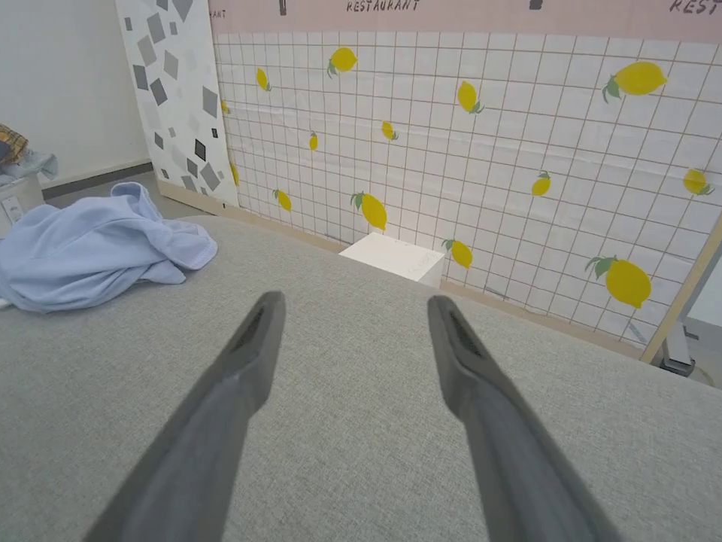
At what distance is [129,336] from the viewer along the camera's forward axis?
0.318 meters

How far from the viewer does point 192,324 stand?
334 millimetres

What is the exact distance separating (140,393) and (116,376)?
0.032 meters

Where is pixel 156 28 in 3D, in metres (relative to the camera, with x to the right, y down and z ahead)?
(-0.691, -0.821, 1.181)

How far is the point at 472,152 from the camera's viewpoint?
0.811 m

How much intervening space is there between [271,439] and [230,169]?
1.214 m

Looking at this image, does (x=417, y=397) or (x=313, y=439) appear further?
(x=417, y=397)

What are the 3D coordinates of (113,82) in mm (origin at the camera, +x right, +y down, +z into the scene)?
(-1191, -908, 1675)

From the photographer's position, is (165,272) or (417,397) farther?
(165,272)

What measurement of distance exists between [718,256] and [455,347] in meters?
1.010

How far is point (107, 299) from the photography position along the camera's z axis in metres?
0.355

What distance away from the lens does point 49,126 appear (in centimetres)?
153.5

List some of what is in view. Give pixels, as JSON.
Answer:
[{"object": "pink band", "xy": [537, 15]}]

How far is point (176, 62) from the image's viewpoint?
1.195 meters

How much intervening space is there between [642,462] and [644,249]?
0.609 metres

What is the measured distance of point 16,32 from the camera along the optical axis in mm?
1335

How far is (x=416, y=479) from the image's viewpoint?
0.221 meters
